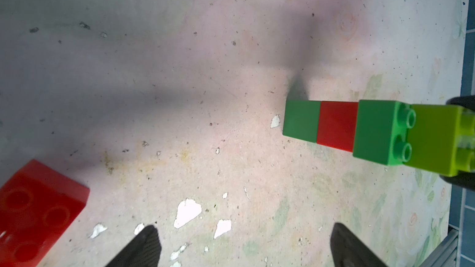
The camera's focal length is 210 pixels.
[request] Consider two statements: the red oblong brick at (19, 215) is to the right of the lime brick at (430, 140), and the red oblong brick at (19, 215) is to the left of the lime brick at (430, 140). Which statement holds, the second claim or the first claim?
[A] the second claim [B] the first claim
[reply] A
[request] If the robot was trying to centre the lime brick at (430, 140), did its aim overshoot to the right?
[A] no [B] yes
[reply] A
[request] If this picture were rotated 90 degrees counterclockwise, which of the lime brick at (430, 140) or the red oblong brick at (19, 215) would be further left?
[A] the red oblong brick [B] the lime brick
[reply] B
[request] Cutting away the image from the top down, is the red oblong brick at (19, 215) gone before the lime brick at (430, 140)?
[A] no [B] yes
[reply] A
